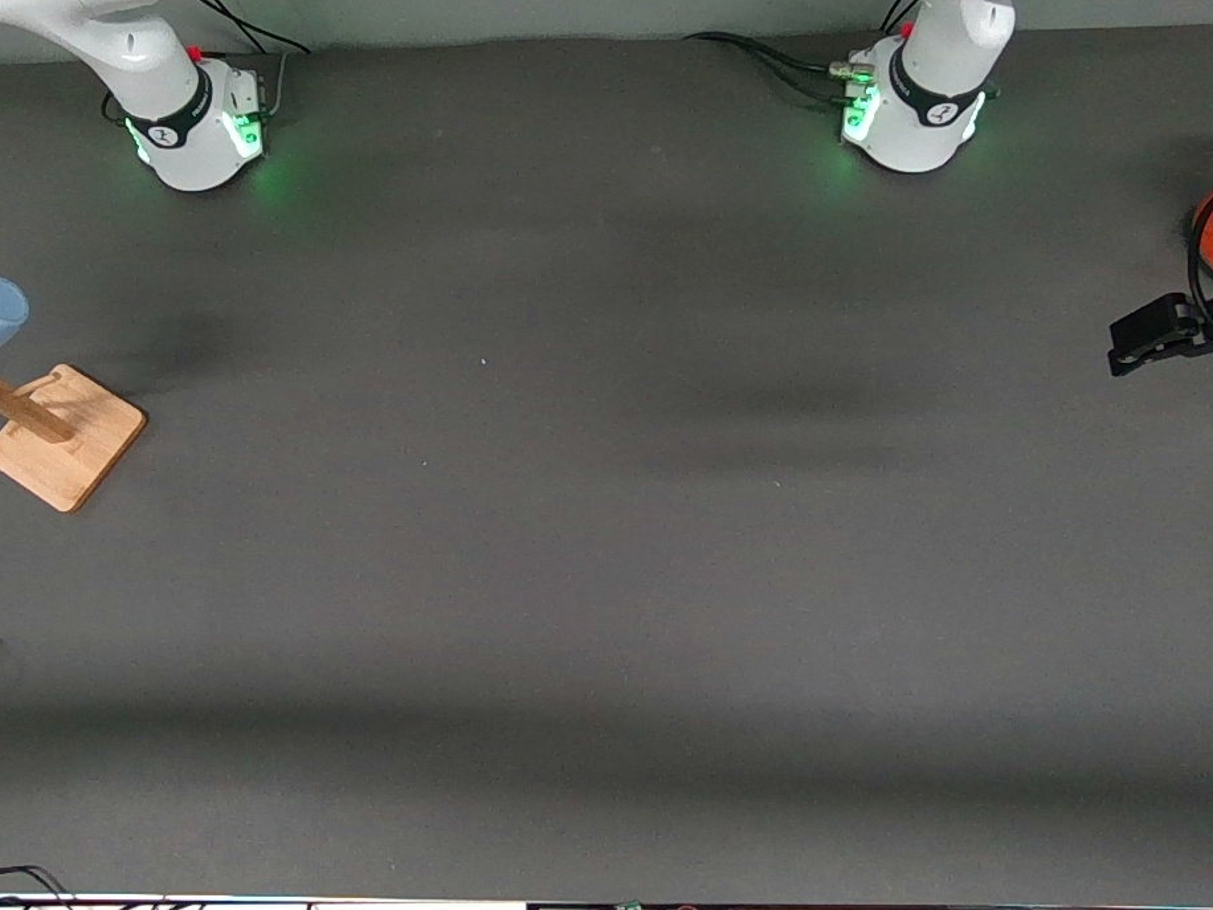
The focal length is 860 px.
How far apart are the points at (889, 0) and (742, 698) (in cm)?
102.8
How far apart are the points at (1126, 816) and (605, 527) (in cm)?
63.7
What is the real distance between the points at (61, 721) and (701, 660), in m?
0.75
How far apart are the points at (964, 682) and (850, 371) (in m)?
0.40
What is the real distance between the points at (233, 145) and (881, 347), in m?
0.94
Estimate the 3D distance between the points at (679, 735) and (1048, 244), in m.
0.83
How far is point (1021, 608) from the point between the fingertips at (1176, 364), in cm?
43.6
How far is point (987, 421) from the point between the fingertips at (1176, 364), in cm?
43.9
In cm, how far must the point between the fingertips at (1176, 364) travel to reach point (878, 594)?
44.0
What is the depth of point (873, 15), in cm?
130.9
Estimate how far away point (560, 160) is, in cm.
124.8
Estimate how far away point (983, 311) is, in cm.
114.5
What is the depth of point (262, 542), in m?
1.08
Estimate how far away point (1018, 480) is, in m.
1.06
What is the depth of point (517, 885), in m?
0.93
